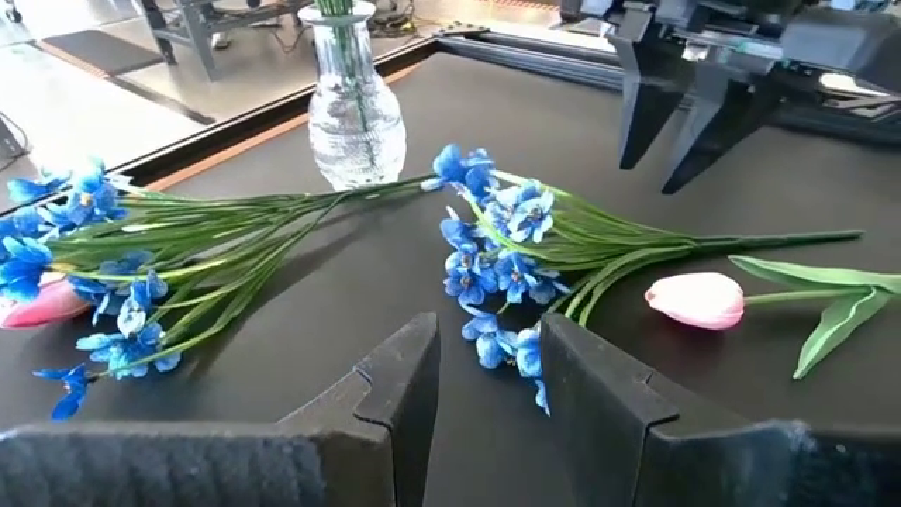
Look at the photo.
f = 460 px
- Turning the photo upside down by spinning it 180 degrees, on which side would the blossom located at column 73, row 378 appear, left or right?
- right
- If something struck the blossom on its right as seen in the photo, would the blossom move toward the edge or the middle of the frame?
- the edge
